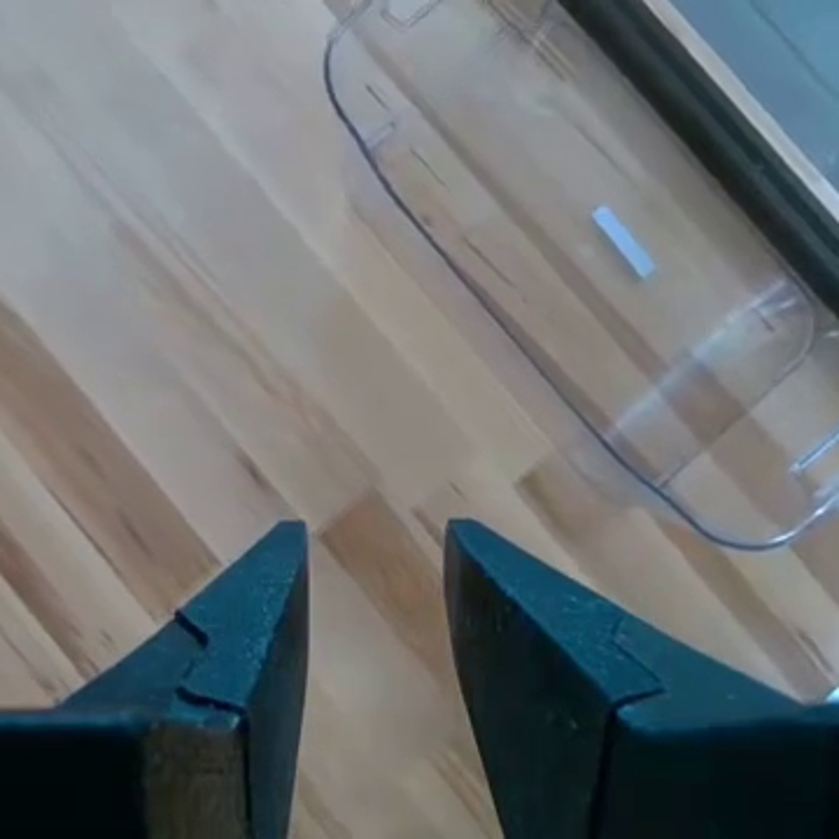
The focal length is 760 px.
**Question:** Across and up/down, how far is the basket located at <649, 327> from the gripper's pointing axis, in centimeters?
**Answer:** 15.9 centimeters to the right; 3.3 centimeters down.

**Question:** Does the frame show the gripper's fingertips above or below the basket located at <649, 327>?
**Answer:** Below.

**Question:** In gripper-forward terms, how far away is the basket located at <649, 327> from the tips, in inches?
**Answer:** Approx. 10.9 inches.

